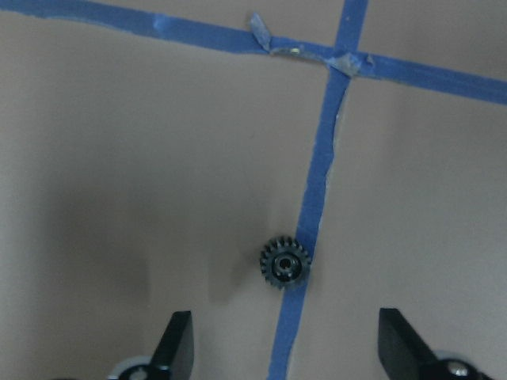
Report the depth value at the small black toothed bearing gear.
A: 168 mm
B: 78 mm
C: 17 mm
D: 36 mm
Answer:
A
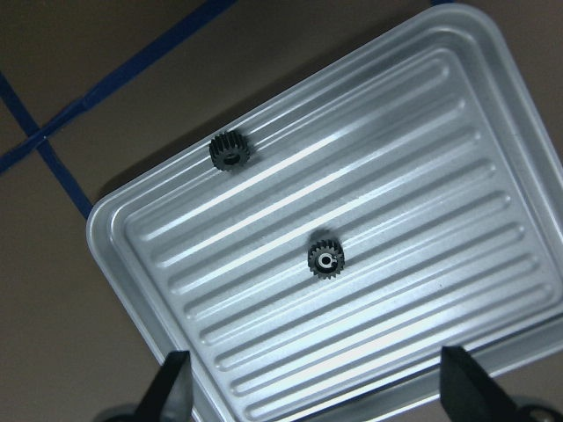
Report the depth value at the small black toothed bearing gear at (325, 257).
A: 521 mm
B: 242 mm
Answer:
B
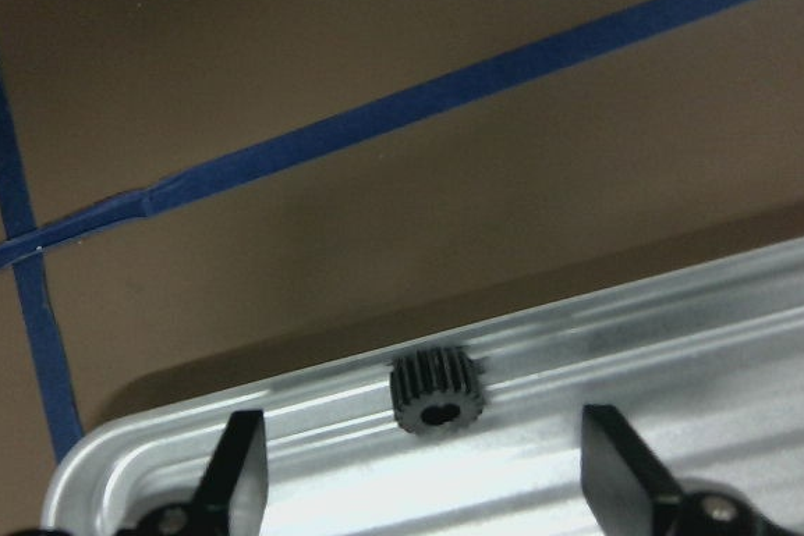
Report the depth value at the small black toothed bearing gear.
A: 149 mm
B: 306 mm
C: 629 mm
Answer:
A
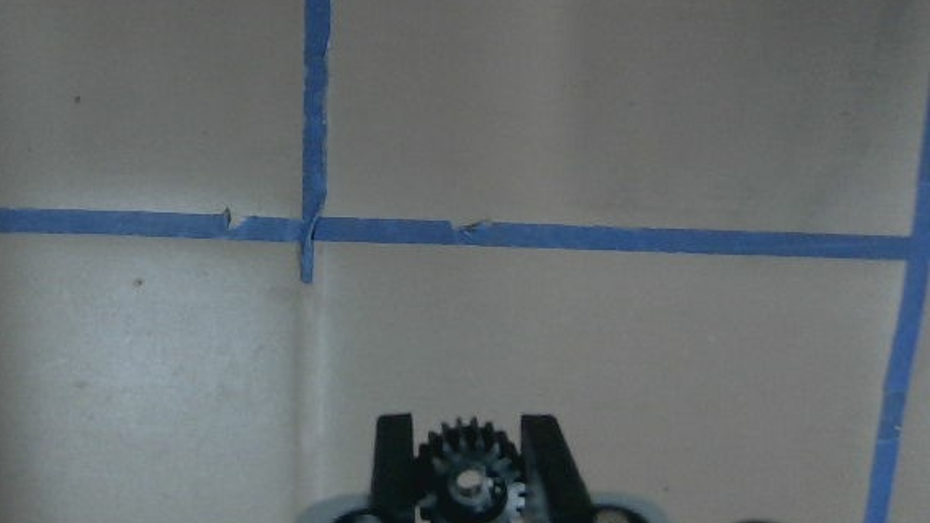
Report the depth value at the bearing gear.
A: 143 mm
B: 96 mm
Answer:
A
